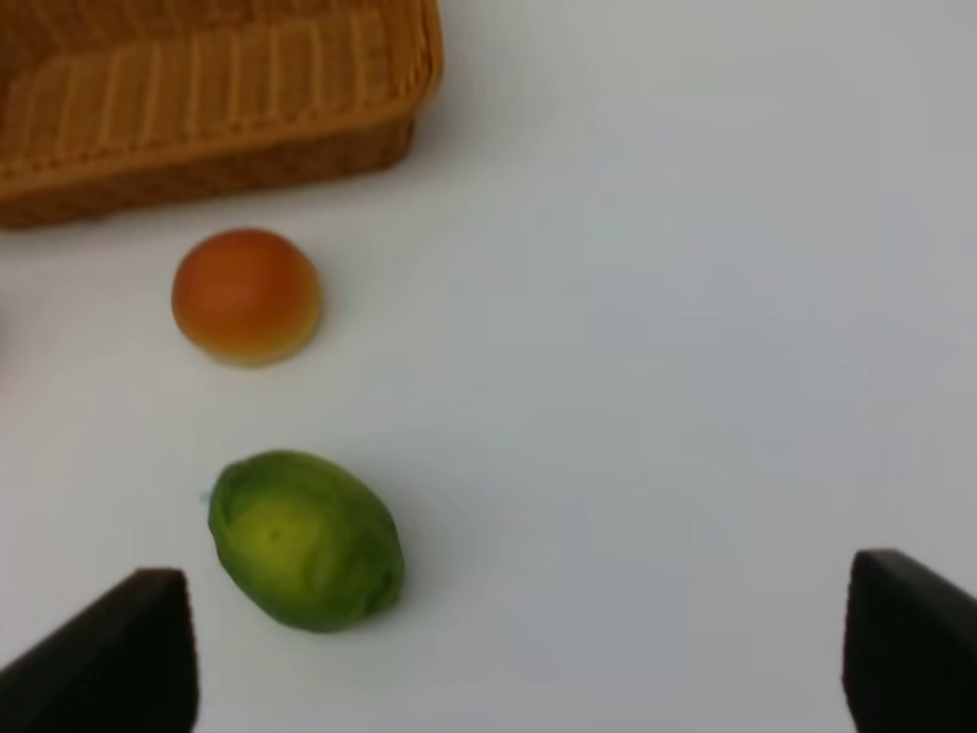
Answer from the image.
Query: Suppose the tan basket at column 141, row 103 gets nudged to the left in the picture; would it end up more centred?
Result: no
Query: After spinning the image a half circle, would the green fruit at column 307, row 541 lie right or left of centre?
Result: right
